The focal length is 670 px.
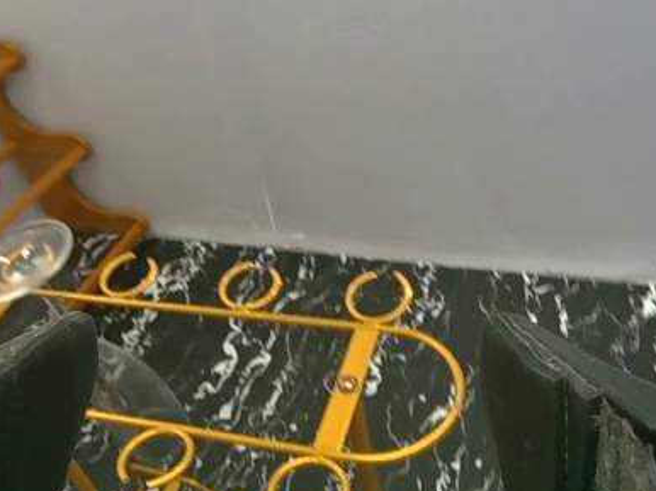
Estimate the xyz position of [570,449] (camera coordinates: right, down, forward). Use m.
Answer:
(0.037, 0.031, 0.100)

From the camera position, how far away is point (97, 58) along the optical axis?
0.811 metres

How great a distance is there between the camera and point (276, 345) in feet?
2.533

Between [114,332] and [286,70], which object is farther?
[114,332]

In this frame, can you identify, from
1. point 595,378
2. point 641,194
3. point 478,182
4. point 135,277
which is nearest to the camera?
point 595,378

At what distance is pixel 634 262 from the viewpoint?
29.64 inches

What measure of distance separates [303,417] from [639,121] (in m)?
0.448

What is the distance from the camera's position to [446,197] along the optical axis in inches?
30.90

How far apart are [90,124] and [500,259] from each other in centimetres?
55.9

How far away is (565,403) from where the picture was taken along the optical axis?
4.03 inches

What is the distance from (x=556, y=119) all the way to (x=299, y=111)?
11.07 inches

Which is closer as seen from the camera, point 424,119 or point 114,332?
point 424,119

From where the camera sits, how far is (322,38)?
27.62 inches

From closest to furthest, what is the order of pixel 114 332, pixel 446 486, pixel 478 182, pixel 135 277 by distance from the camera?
pixel 446 486 → pixel 478 182 → pixel 114 332 → pixel 135 277

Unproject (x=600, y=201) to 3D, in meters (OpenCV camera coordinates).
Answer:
(0.295, -0.048, 0.724)

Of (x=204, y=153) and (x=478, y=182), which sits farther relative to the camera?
(x=204, y=153)

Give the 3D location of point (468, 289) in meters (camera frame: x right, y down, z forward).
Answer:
(0.164, 0.052, 0.784)

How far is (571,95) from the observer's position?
657 mm

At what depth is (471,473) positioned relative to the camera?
616 millimetres

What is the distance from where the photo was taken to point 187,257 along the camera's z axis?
0.914 metres

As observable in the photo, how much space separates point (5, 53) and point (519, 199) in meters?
0.647

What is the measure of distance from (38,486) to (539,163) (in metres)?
0.675

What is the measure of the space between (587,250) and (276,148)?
0.385m
